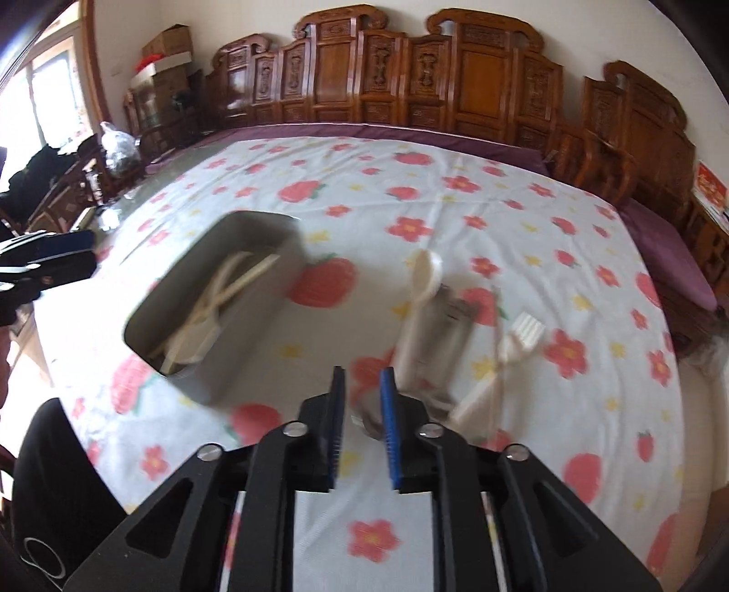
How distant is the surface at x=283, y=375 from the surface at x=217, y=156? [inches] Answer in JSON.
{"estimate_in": 29.5}
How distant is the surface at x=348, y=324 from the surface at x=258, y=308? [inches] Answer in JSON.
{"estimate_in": 3.3}
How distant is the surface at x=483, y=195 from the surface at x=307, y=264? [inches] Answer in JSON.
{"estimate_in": 12.4}
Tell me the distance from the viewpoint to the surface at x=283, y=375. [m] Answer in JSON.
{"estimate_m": 0.230}
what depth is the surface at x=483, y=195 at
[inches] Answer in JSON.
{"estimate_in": 16.2}
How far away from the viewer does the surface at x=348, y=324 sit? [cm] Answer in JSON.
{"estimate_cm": 26.2}
